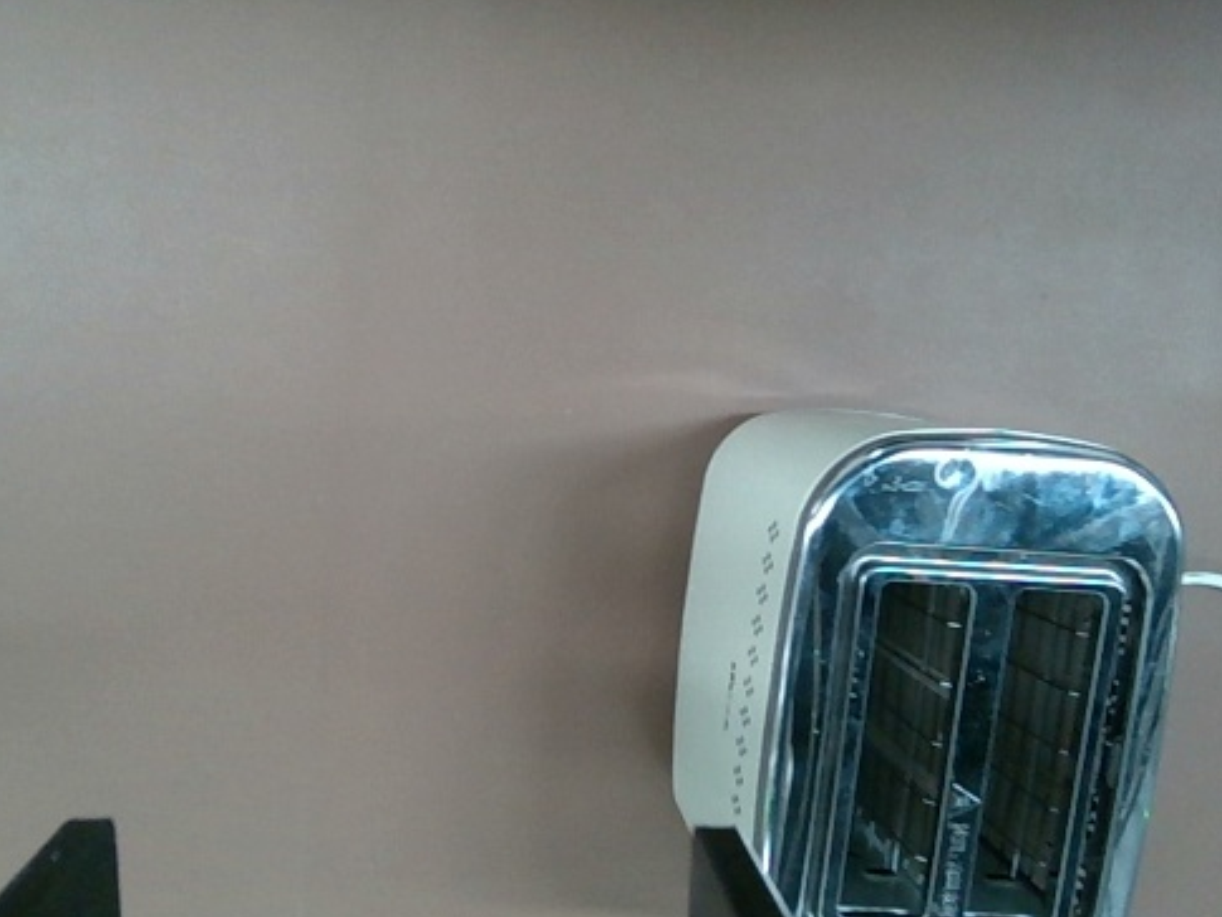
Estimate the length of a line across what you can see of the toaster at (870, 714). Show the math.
Physical size ≈ 21.0 cm
Endpoints: (678, 689), (1158, 753)
Apparent size = √((1158 − 678)² + (753 − 689)²) = 484 px
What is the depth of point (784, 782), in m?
0.380
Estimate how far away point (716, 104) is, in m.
0.517
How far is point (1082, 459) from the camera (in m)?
0.364
